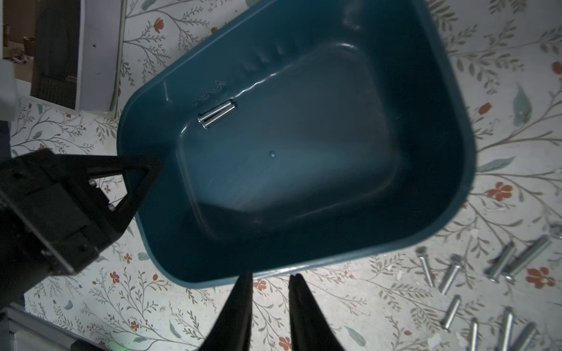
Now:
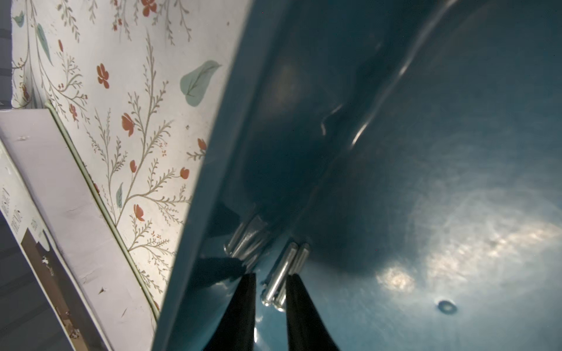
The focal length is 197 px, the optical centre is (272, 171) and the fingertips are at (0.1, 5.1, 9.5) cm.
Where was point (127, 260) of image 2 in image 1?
[118, 46]
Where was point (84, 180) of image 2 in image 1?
out of view
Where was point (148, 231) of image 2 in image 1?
[156, 41]
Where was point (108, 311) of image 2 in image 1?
[90, 61]
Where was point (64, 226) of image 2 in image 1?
out of view
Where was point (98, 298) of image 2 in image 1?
[89, 47]
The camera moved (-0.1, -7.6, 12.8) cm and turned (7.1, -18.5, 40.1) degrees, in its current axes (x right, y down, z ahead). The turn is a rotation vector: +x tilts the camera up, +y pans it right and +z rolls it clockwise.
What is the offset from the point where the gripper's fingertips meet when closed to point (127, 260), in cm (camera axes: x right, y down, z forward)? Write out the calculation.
Same point in image 1: (118, 46)
Lens distortion: small, but non-square pixels can throw off triangulation
Depth by eye ≈ 21.8 cm
Right of the camera ≈ -16.1 cm
Down from the camera ≈ 9.2 cm
Offset = (right, down, depth) - fingertips = (-16.1, 9.2, 21.8) - (0.1, 5.1, 9.5) = (-16.2, 4.1, 12.3) cm
Is that point where the fingertips would close? no
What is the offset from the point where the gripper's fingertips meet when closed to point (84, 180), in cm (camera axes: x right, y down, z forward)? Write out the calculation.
Same point in image 1: out of view, so can't triangulate
Depth by eye ≈ 21.8 cm
Right of the camera = (x - centre x) · depth / focal length = (84 - 272) · 21.8 / 197 = -20.8 cm
Down from the camera = (y - centre y) · depth / focal length = (180 - 171) · 21.8 / 197 = 1.0 cm
Offset = (right, down, depth) - fingertips = (-20.8, 1.0, 21.8) - (0.1, 5.1, 9.5) = (-20.9, -4.1, 12.3) cm
Is that point where the fingertips would close? no
